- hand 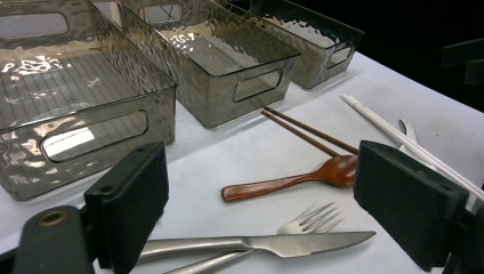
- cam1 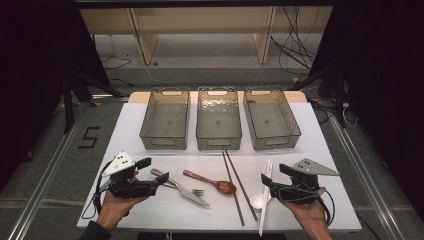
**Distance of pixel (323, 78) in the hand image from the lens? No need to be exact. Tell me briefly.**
About 431 mm.

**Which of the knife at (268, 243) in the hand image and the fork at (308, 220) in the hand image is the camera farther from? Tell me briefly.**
The fork, by depth.

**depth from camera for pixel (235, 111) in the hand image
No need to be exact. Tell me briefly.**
About 319 mm.

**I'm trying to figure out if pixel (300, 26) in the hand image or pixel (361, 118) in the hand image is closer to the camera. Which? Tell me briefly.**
Should be pixel (361, 118) in the hand image.

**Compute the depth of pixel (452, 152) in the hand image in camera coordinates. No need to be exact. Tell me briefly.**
Looks like 362 mm.

